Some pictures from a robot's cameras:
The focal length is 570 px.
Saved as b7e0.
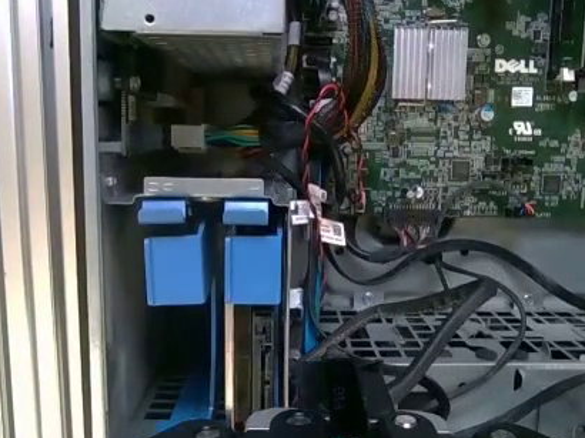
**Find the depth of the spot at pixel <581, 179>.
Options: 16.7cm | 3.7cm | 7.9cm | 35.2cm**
35.2cm

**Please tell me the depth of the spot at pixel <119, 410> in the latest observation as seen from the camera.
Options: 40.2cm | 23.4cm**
23.4cm

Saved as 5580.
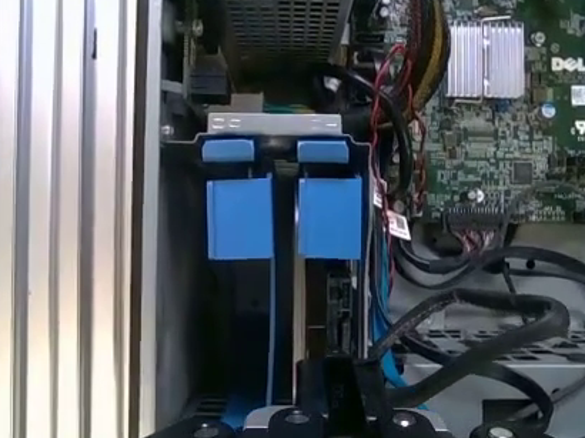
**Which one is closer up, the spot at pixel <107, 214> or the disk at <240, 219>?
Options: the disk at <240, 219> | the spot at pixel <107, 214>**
the disk at <240, 219>

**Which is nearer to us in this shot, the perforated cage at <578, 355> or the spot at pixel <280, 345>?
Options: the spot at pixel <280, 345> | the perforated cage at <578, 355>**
the spot at pixel <280, 345>

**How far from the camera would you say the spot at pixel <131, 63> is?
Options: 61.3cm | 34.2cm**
34.2cm

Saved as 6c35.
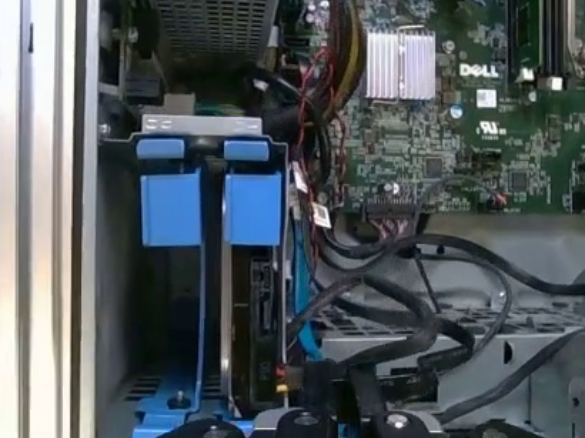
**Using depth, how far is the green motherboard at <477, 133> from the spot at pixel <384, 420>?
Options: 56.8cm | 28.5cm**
28.5cm

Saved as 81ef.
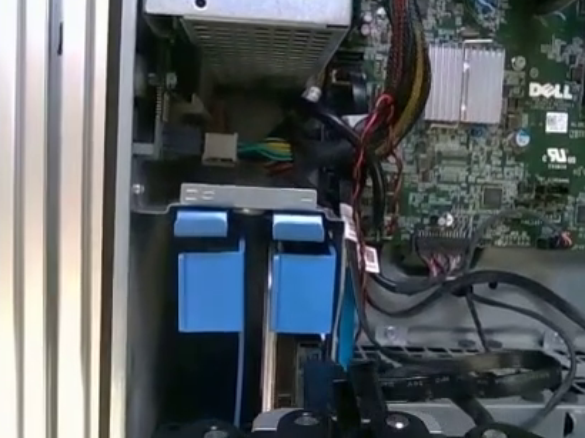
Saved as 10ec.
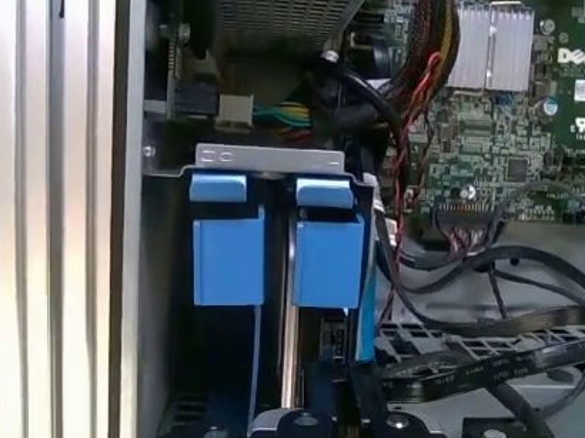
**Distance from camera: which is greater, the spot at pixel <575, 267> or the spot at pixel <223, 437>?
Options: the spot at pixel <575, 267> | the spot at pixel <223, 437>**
the spot at pixel <575, 267>

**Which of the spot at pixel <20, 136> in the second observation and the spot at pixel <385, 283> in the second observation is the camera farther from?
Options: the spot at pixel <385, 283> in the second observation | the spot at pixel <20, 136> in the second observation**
the spot at pixel <20, 136> in the second observation

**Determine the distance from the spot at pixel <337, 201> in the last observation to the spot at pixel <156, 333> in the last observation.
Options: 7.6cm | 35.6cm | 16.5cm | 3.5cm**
7.6cm

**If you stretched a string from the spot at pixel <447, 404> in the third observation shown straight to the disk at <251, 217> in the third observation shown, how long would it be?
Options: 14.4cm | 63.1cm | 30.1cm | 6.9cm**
14.4cm

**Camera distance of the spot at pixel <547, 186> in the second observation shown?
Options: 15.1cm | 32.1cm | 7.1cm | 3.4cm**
32.1cm

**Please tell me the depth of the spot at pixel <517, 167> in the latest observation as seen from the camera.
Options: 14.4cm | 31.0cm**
31.0cm

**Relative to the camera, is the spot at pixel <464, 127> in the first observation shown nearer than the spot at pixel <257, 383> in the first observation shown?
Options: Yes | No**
No

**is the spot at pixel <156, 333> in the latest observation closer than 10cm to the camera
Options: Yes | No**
No

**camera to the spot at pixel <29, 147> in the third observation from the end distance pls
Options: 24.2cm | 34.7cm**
34.7cm

